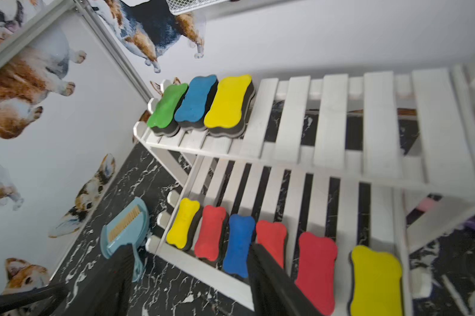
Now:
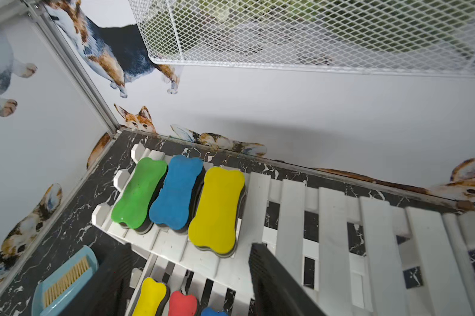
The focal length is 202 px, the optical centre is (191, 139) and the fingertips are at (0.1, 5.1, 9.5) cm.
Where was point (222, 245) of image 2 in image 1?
[230, 122]
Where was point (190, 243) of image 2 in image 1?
[208, 136]
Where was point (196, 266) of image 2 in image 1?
[213, 149]
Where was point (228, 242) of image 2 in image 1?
[235, 119]
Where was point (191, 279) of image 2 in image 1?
[221, 199]
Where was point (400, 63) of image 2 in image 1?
out of view
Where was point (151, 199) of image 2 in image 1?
[175, 108]
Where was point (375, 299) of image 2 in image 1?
[367, 140]
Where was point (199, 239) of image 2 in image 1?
[213, 122]
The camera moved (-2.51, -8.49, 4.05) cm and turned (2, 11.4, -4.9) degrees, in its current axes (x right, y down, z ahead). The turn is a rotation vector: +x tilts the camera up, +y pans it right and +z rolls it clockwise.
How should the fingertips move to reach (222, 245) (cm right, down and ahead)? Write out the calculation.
In image 1: (230, 122)
Lens distortion: small
With the camera's turn undone = (230, 122) rotated by (-2, -11.4, 4.9) degrees = (190, 131)
Disparity in y = 131 − 245 = -114 px
Pixels from centre = 131 − 139 = -8 px
Depth = (focal length × move down − pixels from centre × move ahead) / disparity = (202 × (-8.49) − (-8) × 4.05) / (-114) = (-1714.98 − (-32.4)) / (-114) = -1682.58 / (-114) = 14.8 cm
Right of the camera ≈ 2.2 cm
Down from the camera ≈ 7.3 cm
From the fingertips = (right, down, depth) − fingertips = (2.2, 7.3, 14.8) − (0.1, 5.1, 9.5) = (2.1, 2.2, 5.3) cm
Between the fingers? no
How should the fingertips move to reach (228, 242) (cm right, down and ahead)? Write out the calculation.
In image 1: (235, 119)
Lens distortion: small
With the camera's turn undone = (235, 119) rotated by (-2, -11.4, 4.9) degrees = (195, 129)
Disparity in y = 129 − 242 = -113 px
Pixels from centre = 129 − 139 = -10 px
Depth = (focal length × move down − pixels from centre × move ahead) / disparity = (202 × (-8.49) − (-10) × 4.05) / (-113) = (-1714.98 − (-40.5)) / (-113) = -1674.48 / (-113) = 14.8 cm
Right of the camera ≈ 2.7 cm
Down from the camera ≈ 7.1 cm
From the fingertips = (right, down, depth) − fingertips = (2.7, 7.1, 14.8) − (0.1, 5.1, 9.5) = (2.6, 2.0, 5.3) cm
Between the fingers? no
